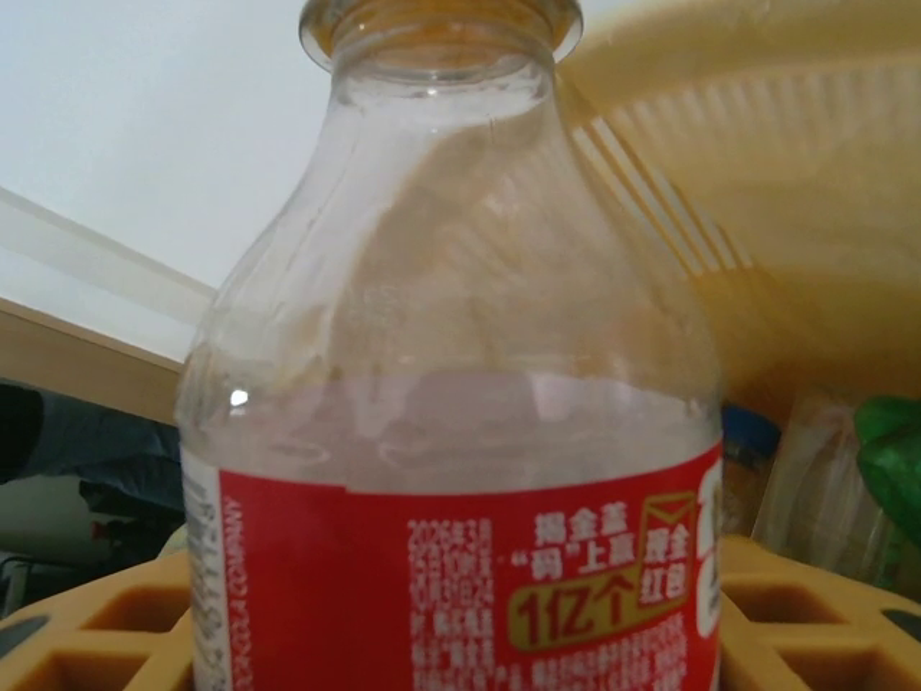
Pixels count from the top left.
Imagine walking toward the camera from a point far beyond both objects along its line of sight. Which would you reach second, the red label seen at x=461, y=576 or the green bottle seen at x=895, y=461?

the red label

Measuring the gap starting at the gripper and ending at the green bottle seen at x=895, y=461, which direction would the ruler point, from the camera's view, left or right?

right

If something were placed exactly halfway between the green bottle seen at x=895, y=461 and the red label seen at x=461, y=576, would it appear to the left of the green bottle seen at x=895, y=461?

yes

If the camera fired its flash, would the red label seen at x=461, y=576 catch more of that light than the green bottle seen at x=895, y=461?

yes

